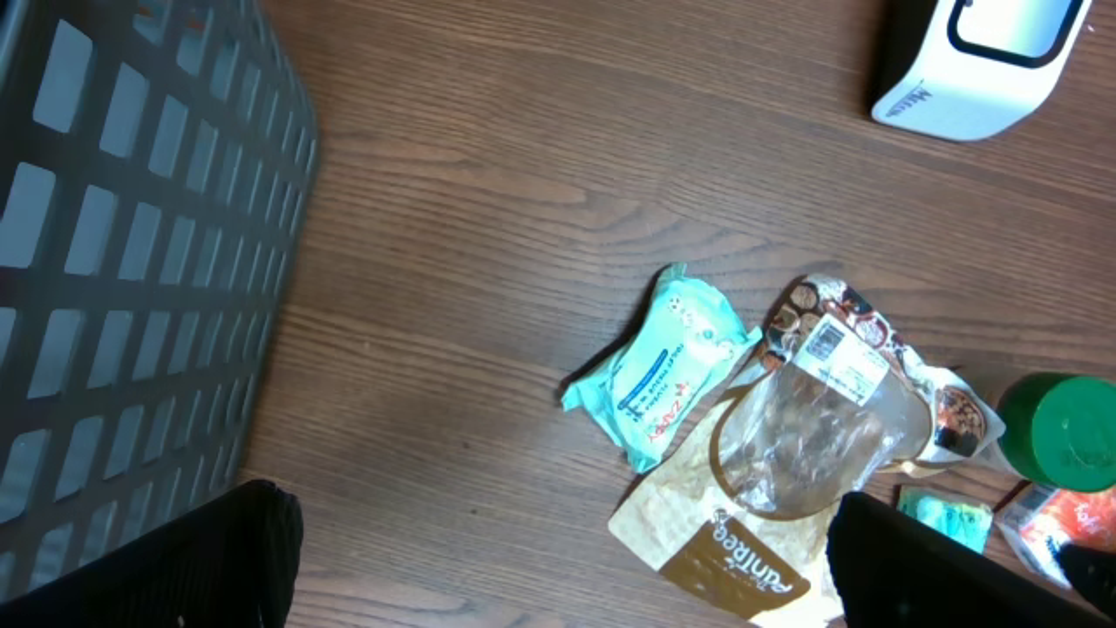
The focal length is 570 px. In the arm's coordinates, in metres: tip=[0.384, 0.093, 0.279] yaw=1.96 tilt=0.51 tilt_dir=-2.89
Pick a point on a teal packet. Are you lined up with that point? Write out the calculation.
Teal packet: pixel (646, 386)
Where the gripper would land: (524, 386)
Offset right in the image: about 0.075 m
Offset up in the image: about 0.004 m
Image right, in the arm's axes = (cos(yaw), sin(yaw)) = (cos(1.96), sin(1.96)) = (-0.379, 0.925)
Image up, in the arm's axes = (-sin(yaw), cos(yaw)) = (-0.925, -0.379)
Move = offset right * image right + offset up * image up = 0.075 * (-0.379, 0.925) + 0.004 * (-0.925, -0.379) = (-0.032, 0.068) m
Target = tip + move = (0.384, 0.093) + (-0.032, 0.068) = (0.352, 0.161) m
Length of the move = sqrt((-0.032)^2 + 0.068^2) = 0.075 m
Lined up (within 0.02 m)? 0.075 >= 0.02, so no
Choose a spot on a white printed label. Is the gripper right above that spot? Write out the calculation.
White printed label: pixel (834, 356)
Where the gripper would land: (524, 386)
Offset right in the image: about 0.193 m
Offset up in the image: about 0.022 m
Image right, in the arm's axes = (cos(yaw), sin(yaw)) = (cos(1.96), sin(1.96)) = (-0.379, 0.925)
Image up, in the arm's axes = (-sin(yaw), cos(yaw)) = (-0.925, -0.379)
Move = offset right * image right + offset up * image up = 0.193 * (-0.379, 0.925) + 0.022 * (-0.925, -0.379) = (-0.093, 0.170) m
Target = tip + move = (0.384, 0.093) + (-0.093, 0.170) = (0.291, 0.263) m
Length of the move = sqrt((-0.093)^2 + 0.170^2) = 0.194 m
Lined up (within 0.02 m)? 0.194 >= 0.02, so no
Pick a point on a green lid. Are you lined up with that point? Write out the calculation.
Green lid: pixel (1055, 407)
Where the gripper would land: (524, 386)
Offset right in the image: about 0.296 m
Offset up in the image: about -0.004 m
Image right, in the arm's axes = (cos(yaw), sin(yaw)) = (cos(1.96), sin(1.96)) = (-0.379, 0.925)
Image up, in the arm's axes = (-sin(yaw), cos(yaw)) = (-0.925, -0.379)
Move = offset right * image right + offset up * image up = 0.296 * (-0.379, 0.925) + (-0.004) * (-0.925, -0.379) = (-0.108, 0.275) m
Target = tip + move = (0.384, 0.093) + (-0.108, 0.275) = (0.276, 0.368) m
Length of the move = sqrt((-0.108)^2 + 0.275^2) = 0.295 m
Lined up (within 0.02 m)? 0.295 >= 0.02, so no
